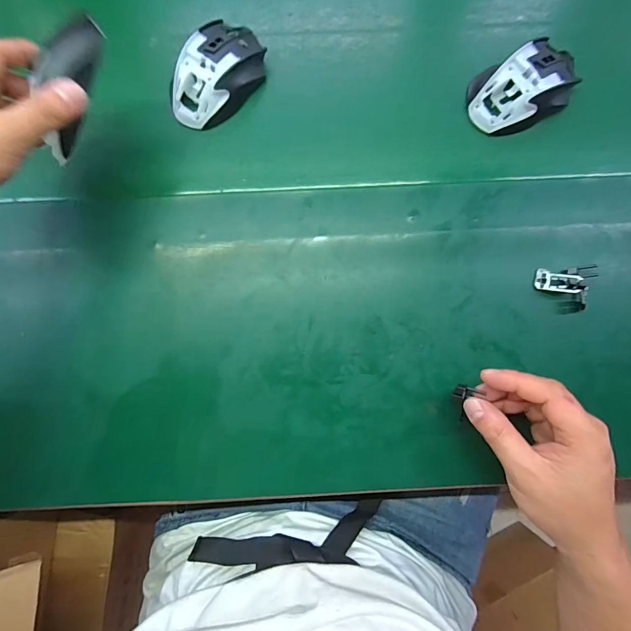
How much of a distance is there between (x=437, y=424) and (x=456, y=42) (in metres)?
0.399

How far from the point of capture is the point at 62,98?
0.265 m

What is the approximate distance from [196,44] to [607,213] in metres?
0.445

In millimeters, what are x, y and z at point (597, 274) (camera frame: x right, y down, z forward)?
(277, -40, 356)

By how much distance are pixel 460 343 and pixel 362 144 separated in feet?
0.771

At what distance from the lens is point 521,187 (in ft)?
1.212

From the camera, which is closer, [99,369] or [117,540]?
[99,369]

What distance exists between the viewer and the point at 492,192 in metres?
0.370

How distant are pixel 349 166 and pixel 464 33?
18.6cm

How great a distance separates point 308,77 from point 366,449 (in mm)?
394

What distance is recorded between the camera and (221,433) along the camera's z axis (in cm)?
35.4

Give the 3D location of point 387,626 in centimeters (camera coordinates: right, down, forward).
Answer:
(5.8, 24.8, 29.0)

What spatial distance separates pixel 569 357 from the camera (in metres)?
0.357

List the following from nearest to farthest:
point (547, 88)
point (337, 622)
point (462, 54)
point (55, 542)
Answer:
point (337, 622)
point (547, 88)
point (462, 54)
point (55, 542)

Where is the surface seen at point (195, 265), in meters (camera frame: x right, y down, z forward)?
(-0.121, -0.050, 0.364)

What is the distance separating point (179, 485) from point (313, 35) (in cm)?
48.7

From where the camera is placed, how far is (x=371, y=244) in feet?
1.205

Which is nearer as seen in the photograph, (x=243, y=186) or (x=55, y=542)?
(x=243, y=186)

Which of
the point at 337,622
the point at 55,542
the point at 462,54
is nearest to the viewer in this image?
the point at 337,622

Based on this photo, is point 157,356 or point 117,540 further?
point 117,540

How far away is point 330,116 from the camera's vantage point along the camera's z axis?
0.394 meters

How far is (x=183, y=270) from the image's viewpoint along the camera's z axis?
0.364m

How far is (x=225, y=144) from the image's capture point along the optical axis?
39.1 cm
